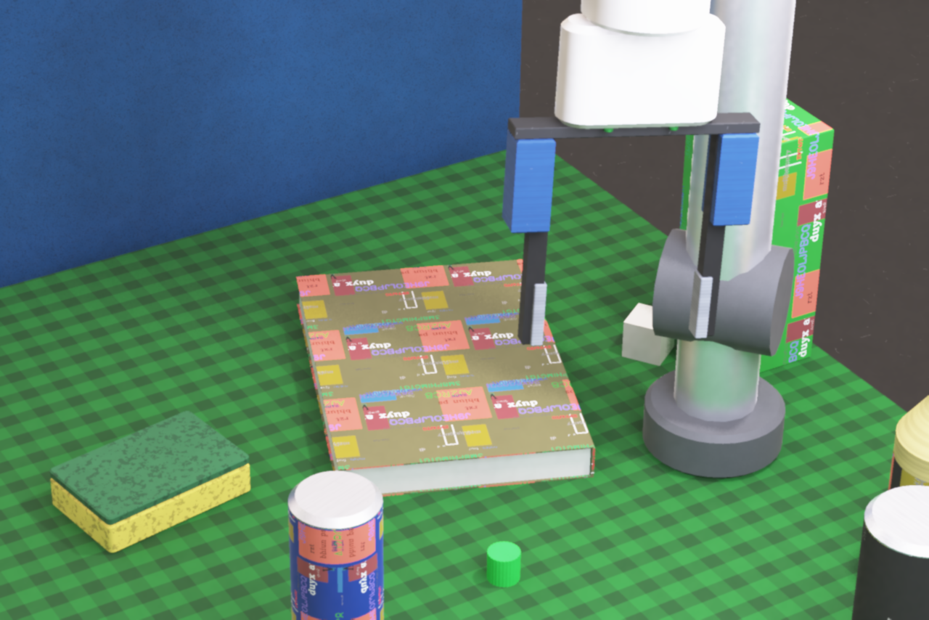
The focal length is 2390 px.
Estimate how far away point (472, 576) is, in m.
1.488
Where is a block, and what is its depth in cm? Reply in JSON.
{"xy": [644, 337], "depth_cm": 169.3}
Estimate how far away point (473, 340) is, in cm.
167.9
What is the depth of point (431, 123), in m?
1.989
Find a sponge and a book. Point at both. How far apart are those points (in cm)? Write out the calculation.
Sponge: pixel (149, 480), depth ~ 152.3 cm
Book: pixel (439, 380), depth ~ 163.4 cm
Difference in the image plane ~ 19.3 cm
Depth difference = 163.4 - 152.3 = 11.1 cm
Distance = sqrt(difference in the image plane**2 + depth difference**2) = sqrt(19.3**2 + 11.1**2) = 22.3 cm
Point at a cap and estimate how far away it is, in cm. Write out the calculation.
Position in the image: (503, 564)
Edges: (503, 541), (503, 586)
Span in the image = 586 - 541 = 45 px
Physical span ~ 2.8 cm
Depth = focal length * physical span / span in the image = 2390 * 2.8 / 45 = 148.7 cm
